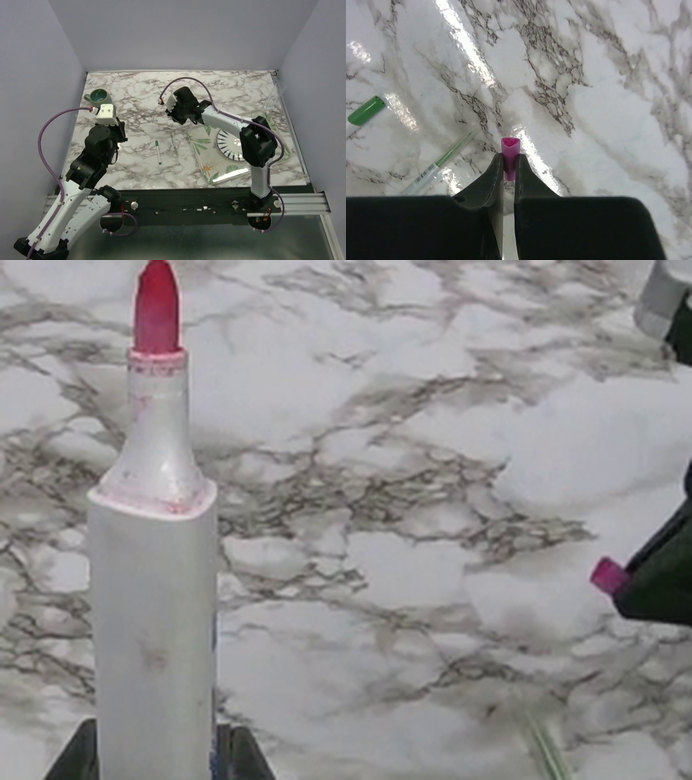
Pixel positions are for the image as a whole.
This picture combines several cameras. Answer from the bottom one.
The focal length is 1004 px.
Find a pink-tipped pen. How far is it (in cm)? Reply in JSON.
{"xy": [154, 563], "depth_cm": 9.2}
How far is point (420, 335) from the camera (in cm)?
53.7
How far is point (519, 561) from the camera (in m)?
0.481
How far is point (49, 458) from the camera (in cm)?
47.8
